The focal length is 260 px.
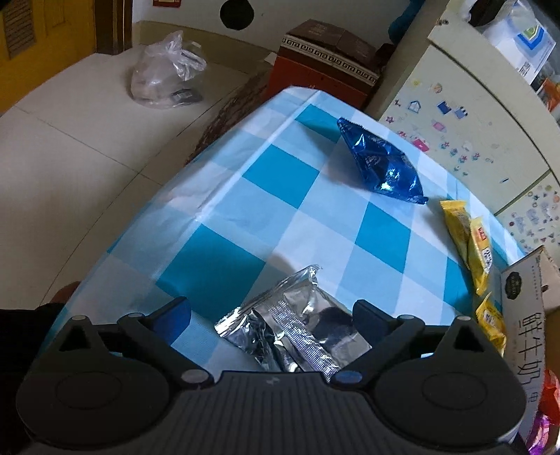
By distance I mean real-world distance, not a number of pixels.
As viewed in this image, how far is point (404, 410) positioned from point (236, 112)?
698 millimetres

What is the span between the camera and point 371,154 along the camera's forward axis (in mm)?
218

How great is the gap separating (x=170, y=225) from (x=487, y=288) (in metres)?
0.349

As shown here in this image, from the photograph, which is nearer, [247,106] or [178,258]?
[178,258]

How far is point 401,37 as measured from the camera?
478 mm

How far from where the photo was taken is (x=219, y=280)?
0.167m

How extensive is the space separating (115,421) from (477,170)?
0.449m

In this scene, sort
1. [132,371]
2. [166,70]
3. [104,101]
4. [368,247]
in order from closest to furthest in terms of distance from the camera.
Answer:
1. [132,371]
2. [368,247]
3. [166,70]
4. [104,101]

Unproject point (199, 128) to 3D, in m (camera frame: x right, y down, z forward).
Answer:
(-0.186, -0.285, 0.603)

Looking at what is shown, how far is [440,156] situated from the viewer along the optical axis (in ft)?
1.023

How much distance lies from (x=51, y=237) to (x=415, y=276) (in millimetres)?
608

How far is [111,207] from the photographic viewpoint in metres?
0.453

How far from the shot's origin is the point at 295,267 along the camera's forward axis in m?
0.185

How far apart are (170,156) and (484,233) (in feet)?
1.979

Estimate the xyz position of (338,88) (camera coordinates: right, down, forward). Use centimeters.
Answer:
(13.5, -31.4, 45.9)

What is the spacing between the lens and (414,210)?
0.251 meters

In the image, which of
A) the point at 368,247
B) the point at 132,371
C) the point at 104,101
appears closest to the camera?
the point at 132,371

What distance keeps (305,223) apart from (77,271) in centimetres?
43.0

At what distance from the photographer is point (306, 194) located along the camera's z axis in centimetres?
22.0

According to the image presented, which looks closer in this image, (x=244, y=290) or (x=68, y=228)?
(x=244, y=290)

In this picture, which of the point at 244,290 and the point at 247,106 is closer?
the point at 244,290

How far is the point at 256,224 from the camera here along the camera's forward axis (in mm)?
193

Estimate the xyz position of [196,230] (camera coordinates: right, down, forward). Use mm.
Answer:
(-54, -7, 179)
